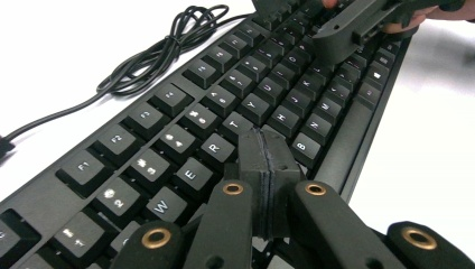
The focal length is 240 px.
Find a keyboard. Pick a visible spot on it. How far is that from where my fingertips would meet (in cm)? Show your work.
Where the fingertips would meet: pixel (258, 150), depth ≈ 11.4 cm
Keyboard: pixel (137, 176), depth ≈ 11.4 cm
Forward = object depth − fingertip depth = 11.4 − 11.4 = 0.0 cm
Right of the fingertips ≈ -5.7 cm
Down from the fingertips ≈ 1.2 cm
Straight-line distance = √(forward² + right² + down²) = √(0.0² + (-5.7)² + 1.2²) = 5.8 cm
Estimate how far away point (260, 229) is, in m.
0.08
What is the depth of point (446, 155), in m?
0.18
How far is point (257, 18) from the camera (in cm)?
19.8
